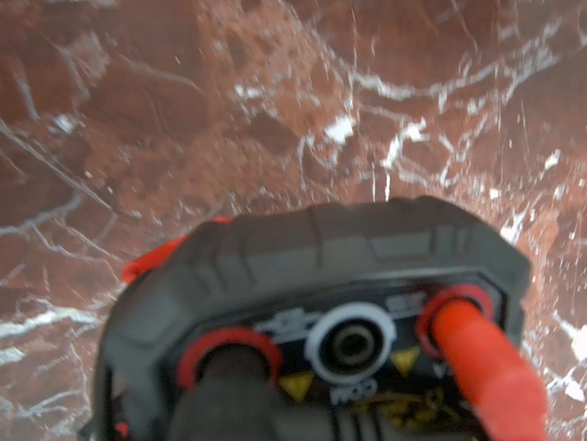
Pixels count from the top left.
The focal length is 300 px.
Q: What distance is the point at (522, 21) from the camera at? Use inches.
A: 7.8
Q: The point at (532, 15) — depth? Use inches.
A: 7.7
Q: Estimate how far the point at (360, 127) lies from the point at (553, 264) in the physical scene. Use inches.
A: 6.7
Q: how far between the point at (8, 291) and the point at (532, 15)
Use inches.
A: 15.4
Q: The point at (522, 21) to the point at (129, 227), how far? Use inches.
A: 12.0
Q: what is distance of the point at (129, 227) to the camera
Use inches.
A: 8.5
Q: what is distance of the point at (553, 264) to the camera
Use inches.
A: 7.7
